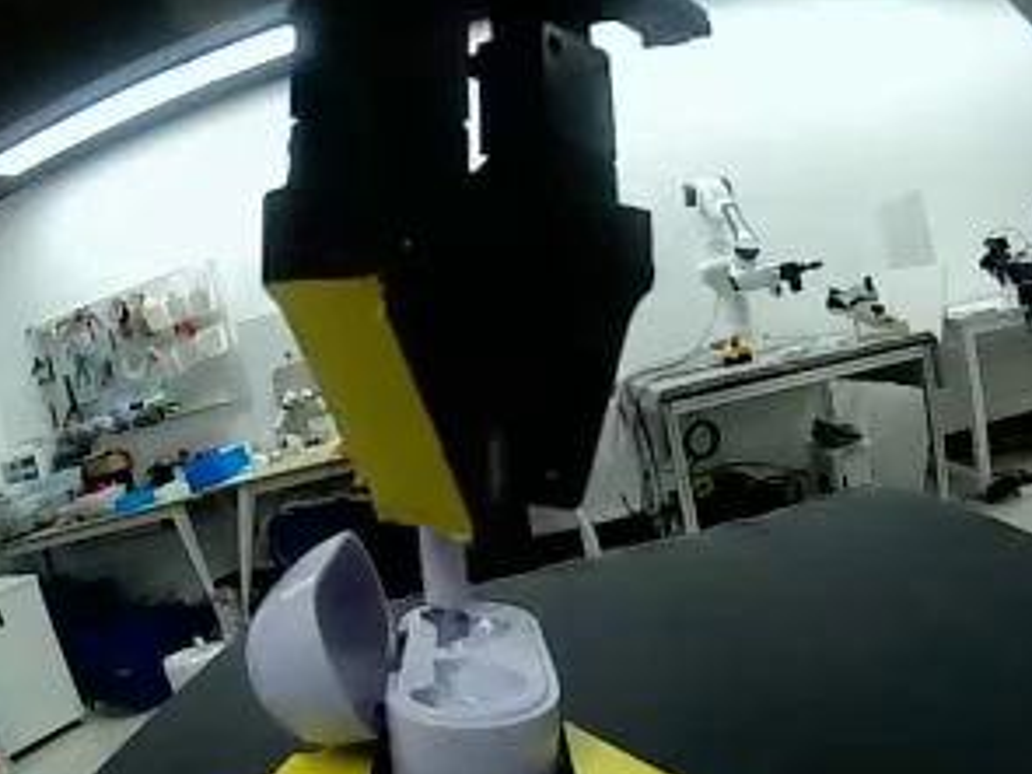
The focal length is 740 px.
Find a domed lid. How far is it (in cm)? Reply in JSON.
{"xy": [320, 635], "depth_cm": 9.2}
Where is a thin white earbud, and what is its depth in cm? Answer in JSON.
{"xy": [442, 576], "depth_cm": 11.1}
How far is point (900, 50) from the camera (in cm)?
272.0
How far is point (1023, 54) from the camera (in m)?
2.624
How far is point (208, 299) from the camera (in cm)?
315.0
